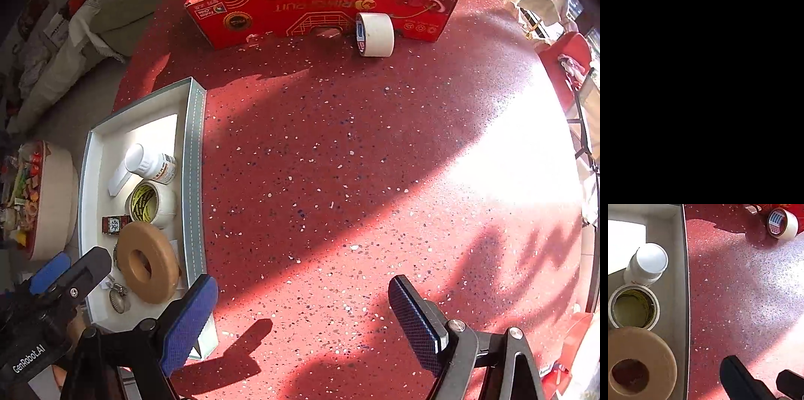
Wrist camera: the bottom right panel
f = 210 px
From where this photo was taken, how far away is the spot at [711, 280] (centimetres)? 26.7 centimetres
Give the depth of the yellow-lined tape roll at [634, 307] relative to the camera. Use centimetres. 20.6 centimetres
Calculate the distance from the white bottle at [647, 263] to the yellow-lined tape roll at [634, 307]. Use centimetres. 6.1 centimetres
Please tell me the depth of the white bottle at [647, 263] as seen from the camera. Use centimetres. 16.5 centimetres
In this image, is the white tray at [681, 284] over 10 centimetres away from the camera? yes
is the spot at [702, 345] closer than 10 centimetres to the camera no
